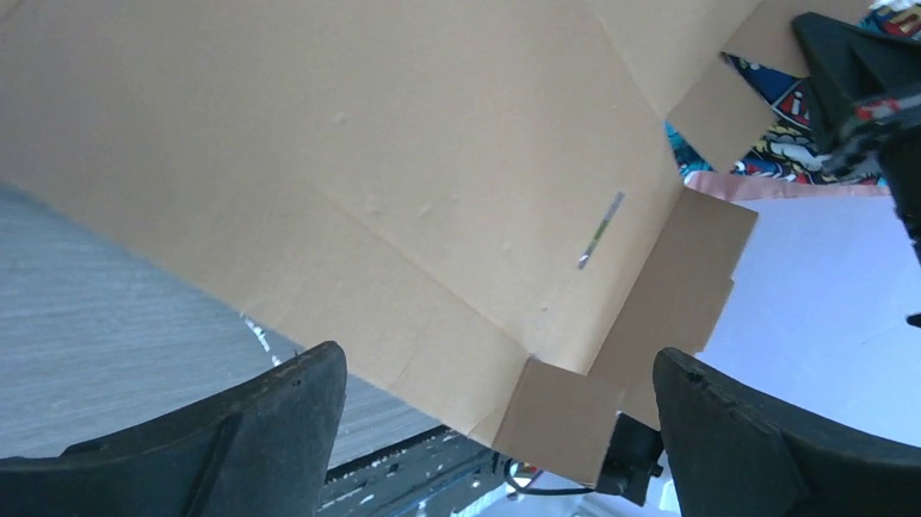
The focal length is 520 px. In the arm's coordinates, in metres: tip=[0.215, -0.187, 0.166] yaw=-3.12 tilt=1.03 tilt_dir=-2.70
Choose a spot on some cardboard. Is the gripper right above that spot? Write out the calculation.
Cardboard: pixel (363, 160)
Going straight down, the gripper lands at: (266, 259)
Gap right in the picture ≈ 0.051 m
Gap up in the picture ≈ 0.029 m
Picture right, in the arm's axes = (cos(yaw), sin(yaw)) = (cos(-3.12), sin(-3.12)) = (-1.000, -0.022)
Picture up, in the arm's axes = (-sin(yaw), cos(yaw)) = (0.022, -1.000)
Move = gap right * picture right + gap up * picture up = 0.051 * (-1.000, -0.022) + 0.029 * (0.022, -1.000) = (-0.050, -0.030) m
New position = tip + move = (0.215, -0.187) + (-0.050, -0.030) = (0.165, -0.217) m
Distance to move = sqrt((-0.050)^2 + (-0.030)^2) = 0.058 m
Lined up (within 0.02 m)? 0.058 >= 0.02, so no
